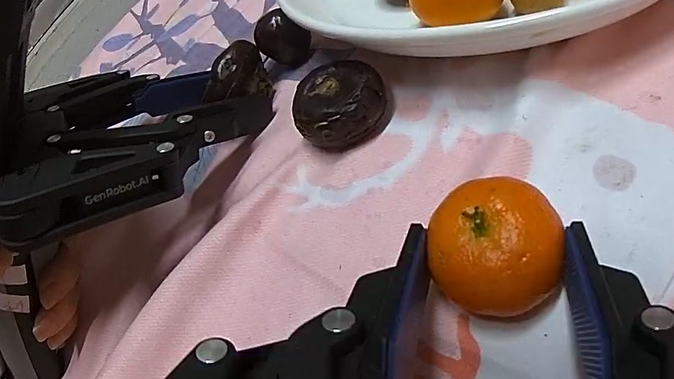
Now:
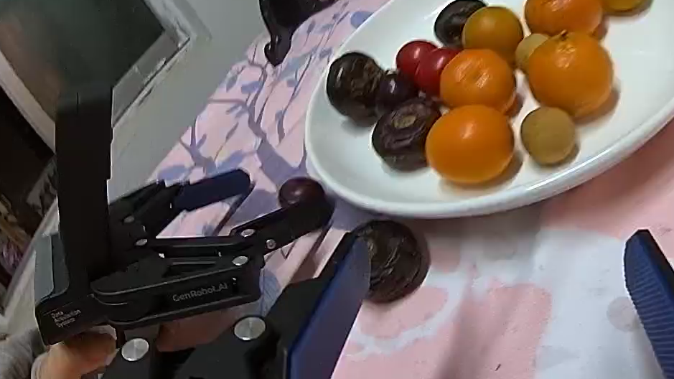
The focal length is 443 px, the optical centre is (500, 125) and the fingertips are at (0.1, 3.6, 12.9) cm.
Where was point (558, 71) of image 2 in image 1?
out of view
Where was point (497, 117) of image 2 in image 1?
out of view
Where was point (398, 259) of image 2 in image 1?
[363, 95]
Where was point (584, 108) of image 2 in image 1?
out of view
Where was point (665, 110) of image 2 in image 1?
out of view
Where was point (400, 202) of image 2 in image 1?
[375, 29]
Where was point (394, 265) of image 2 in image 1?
[358, 101]
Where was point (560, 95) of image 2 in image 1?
out of view
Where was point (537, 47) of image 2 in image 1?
out of view
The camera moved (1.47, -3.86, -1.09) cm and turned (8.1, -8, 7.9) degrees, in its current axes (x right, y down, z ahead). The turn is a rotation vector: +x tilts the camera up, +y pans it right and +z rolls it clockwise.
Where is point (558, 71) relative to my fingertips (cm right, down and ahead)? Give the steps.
Match in image 1: out of view, so can't triangulate
Depth ~ 19.3 cm
Right of the camera = (x - centre x) * depth / focal length = (558 - 500) * 19.3 / 443 = 2.5 cm
Down from the camera = (y - centre y) * depth / focal length = (71 - 125) * 19.3 / 443 = -2.4 cm
From the fingertips = (right, down, depth) - fingertips = (2.5, -2.4, 19.3) - (0.1, 3.6, 12.9) = (2.4, -6.0, 6.4) cm
Between the fingers? no
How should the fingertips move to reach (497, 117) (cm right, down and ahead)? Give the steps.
Match in image 1: out of view, so can't triangulate
Depth ~ 19.0 cm
Right of the camera = (x - centre x) * depth / focal length = (497 - 500) * 19.0 / 443 = -0.1 cm
Down from the camera = (y - centre y) * depth / focal length = (117 - 125) * 19.0 / 443 = -0.3 cm
From the fingertips = (right, down, depth) - fingertips = (-0.1, -0.3, 19.0) - (0.1, 3.6, 12.9) = (-0.2, -3.9, 6.1) cm
Between the fingers? no
